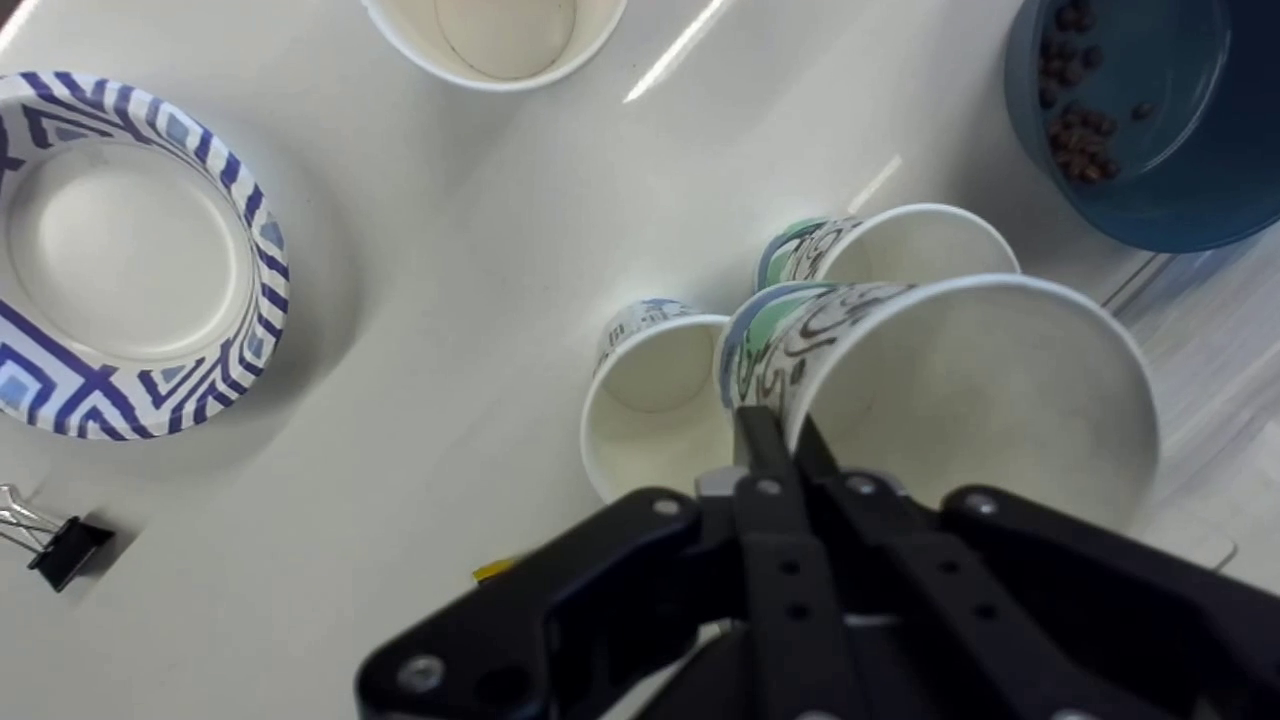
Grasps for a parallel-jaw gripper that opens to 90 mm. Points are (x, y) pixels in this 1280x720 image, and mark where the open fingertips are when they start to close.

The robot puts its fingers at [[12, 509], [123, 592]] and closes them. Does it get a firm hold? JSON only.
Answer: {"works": true}

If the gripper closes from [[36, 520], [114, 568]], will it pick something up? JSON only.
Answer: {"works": true}

